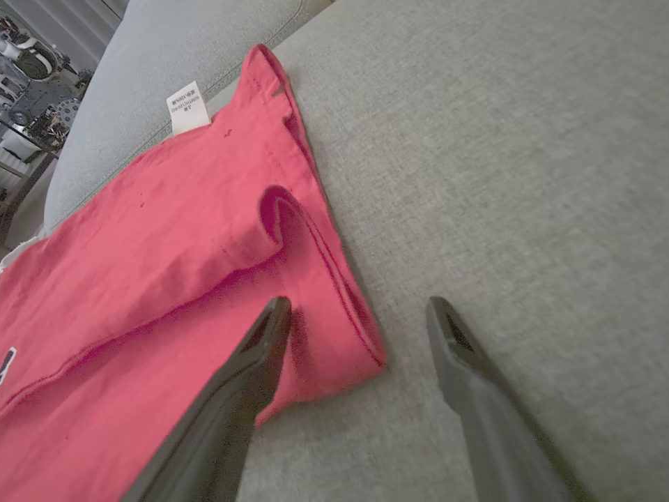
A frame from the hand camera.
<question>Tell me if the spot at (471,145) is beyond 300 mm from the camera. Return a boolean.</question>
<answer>false</answer>
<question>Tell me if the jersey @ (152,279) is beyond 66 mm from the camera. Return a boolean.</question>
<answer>true</answer>
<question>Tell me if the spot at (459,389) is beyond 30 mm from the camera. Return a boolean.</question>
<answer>true</answer>
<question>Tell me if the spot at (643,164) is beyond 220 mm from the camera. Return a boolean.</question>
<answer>false</answer>
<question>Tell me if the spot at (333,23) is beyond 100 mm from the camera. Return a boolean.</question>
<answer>true</answer>
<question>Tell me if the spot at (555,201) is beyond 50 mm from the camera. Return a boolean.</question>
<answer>true</answer>
